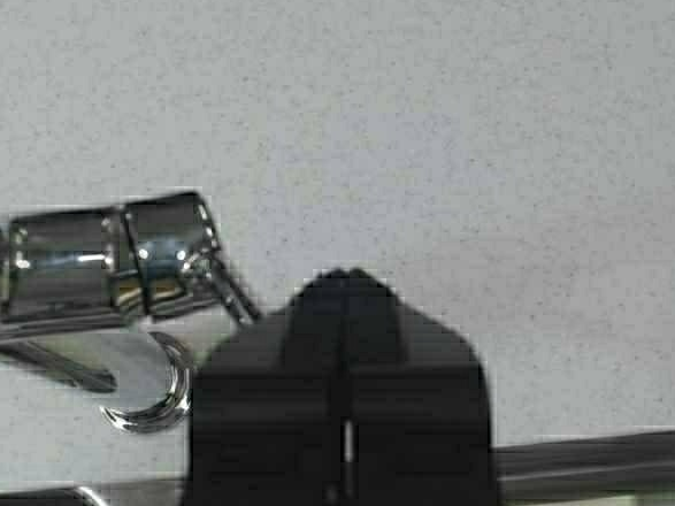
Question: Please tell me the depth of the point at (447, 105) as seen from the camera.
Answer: 43.2 cm.

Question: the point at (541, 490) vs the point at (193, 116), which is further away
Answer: The more distant is the point at (193, 116).

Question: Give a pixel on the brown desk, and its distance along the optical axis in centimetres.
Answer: This image doesn't seem to have a brown desk in it.

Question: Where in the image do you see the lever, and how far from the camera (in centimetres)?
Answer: (100, 271), 20.7 cm

